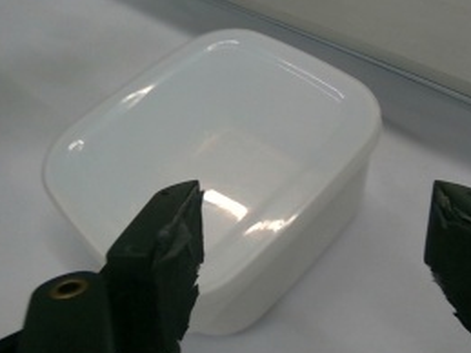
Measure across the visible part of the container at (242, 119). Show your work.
True span ≈ 12.3 cm
Opposite edges: (137, 79), (315, 257)
Apparent span = √((315 - 137)² + (257 - 79)²) = 252 px
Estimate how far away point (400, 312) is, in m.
0.180
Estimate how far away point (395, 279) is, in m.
0.189
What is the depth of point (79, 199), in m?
0.156
